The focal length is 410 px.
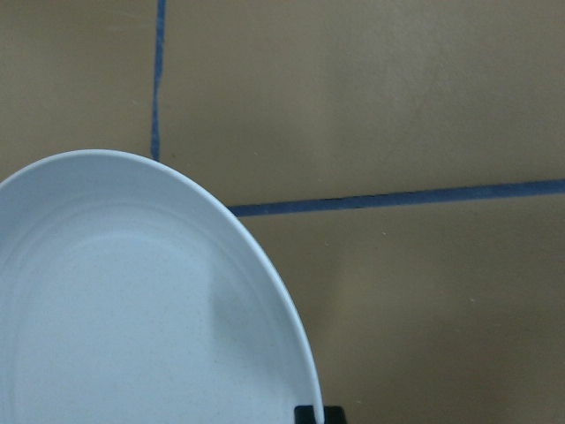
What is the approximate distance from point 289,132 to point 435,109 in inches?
4.72

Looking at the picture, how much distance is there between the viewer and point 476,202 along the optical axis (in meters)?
0.301

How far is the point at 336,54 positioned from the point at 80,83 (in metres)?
0.273

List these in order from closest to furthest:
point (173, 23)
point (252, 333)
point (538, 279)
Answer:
point (252, 333)
point (538, 279)
point (173, 23)

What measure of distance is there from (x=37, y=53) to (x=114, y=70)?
0.374ft

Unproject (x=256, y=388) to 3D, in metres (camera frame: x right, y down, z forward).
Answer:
(-0.011, 0.075, 0.171)

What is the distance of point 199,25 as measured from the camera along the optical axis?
0.397m

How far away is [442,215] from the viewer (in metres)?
0.306

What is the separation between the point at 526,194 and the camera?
29.2cm

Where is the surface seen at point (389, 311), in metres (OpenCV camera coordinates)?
(0.079, 0.075, 0.305)

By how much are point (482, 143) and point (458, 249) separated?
82mm

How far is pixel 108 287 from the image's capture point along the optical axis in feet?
0.644

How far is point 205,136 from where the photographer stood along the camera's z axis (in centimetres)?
37.8

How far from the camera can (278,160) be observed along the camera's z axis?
1.159 ft

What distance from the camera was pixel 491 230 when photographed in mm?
295

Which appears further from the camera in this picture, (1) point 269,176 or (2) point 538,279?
(1) point 269,176

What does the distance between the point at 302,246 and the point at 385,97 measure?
0.139 m

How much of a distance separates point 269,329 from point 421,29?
0.925 ft

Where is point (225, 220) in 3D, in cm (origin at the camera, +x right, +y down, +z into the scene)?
(-2.4, 0.4, 17.1)

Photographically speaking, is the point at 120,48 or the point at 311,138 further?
the point at 120,48

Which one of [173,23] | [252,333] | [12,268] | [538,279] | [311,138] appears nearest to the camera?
[252,333]

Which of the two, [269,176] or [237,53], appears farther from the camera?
[237,53]

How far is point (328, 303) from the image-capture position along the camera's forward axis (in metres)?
0.320
